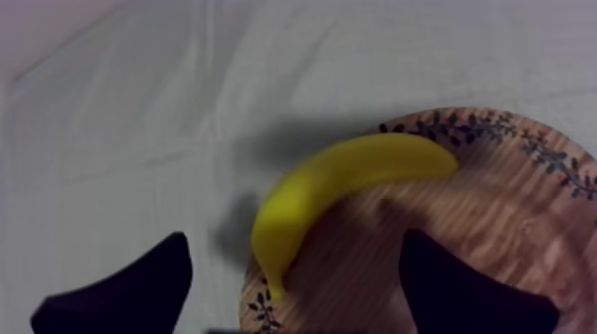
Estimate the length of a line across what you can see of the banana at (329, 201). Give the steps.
True size ≈ 13.0 cm
Endpoints: (255, 256), (420, 136)
Apparent size = √((420 - 255)² + (256 - 136)²) = 204 px
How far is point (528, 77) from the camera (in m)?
0.21
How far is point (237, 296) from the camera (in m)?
0.25
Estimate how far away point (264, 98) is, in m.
0.27
